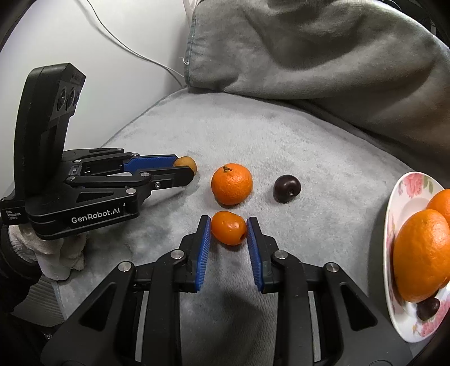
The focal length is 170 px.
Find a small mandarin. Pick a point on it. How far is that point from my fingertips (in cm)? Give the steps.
Where the fingertips would meet: at (228, 225), depth ≈ 12.9 cm
Small mandarin: at (228, 228), depth ≈ 12.3 cm
Ahead = object depth − fingertip depth = 12.3 − 12.9 = -0.6 cm
Right of the fingertips ≈ 0.0 cm
Down from the fingertips ≈ 0.0 cm
Straight-line distance = √(ahead² + right² + down²) = √((-0.6)² + 0.0² + 0.0²) = 0.6 cm
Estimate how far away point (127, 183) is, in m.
0.105
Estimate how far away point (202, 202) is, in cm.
16.3
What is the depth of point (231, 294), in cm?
10.6
